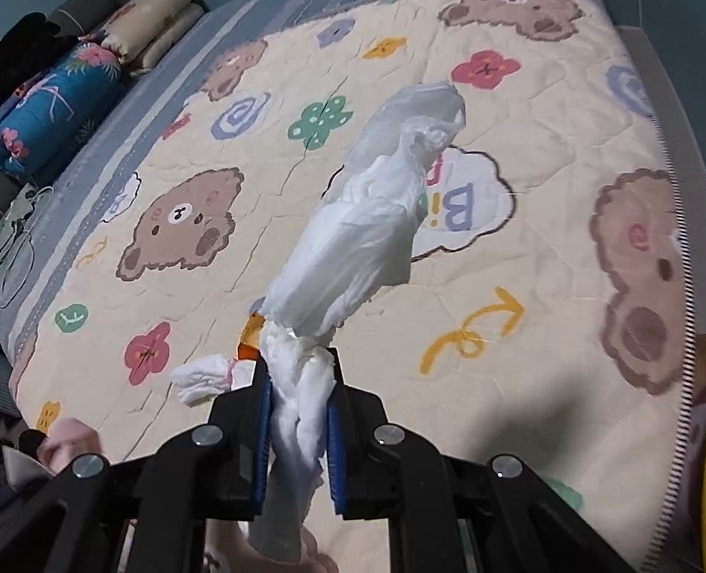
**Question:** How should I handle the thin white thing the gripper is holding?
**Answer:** Grip it gently and lift it slowly, since it looks thin and could tear.

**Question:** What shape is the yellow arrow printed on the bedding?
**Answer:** It is a curvy line with a loop in it, ending in an arrowhead.

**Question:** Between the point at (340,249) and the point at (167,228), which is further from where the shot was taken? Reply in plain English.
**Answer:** Ranking the point at (167,228) and the point at (340,249) by depth, the farther comes out as the point at (167,228).

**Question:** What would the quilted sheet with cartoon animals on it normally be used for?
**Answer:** Covering a bed

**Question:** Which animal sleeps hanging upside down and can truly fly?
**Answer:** A bat

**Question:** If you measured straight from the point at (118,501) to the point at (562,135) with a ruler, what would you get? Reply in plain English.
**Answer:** Going straight from the point at (118,501) to the point at (562,135) covers 400 mm.

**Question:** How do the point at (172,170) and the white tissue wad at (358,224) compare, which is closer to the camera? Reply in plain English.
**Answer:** Of the point at (172,170) and the white tissue wad at (358,224), the camera is closer to the white tissue wad at (358,224).

